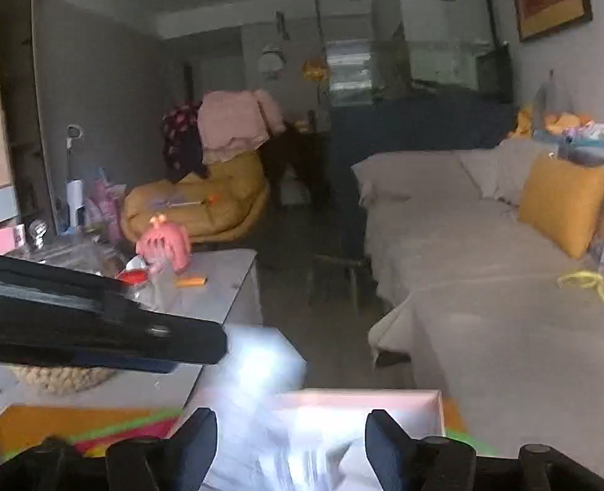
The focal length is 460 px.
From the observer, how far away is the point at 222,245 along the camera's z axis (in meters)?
2.12

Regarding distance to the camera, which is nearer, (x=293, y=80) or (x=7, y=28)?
(x=7, y=28)

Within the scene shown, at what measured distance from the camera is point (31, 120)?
8.904ft

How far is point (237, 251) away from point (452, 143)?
124.9 centimetres

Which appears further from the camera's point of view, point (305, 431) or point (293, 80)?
point (293, 80)

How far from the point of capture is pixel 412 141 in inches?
85.94

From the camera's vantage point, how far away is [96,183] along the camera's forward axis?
362.5 centimetres

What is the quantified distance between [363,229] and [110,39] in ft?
10.09

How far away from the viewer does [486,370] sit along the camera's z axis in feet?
2.02

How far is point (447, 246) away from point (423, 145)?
3.469 feet

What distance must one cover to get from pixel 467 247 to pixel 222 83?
5.02 metres

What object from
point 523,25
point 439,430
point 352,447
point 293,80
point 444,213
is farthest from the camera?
point 293,80

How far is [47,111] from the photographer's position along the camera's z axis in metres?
2.92

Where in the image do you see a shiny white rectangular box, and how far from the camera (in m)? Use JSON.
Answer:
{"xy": [345, 486], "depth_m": 0.292}

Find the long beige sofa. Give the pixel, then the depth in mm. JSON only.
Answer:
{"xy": [499, 338], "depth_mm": 706}

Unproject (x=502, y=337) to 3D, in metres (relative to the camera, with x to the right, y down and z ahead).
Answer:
(0.332, 0.143, 0.705)

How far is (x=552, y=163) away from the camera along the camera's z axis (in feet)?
4.19

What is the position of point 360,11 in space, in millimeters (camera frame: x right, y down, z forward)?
(346, -1387, 2471)

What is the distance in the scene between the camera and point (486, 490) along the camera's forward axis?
82 mm
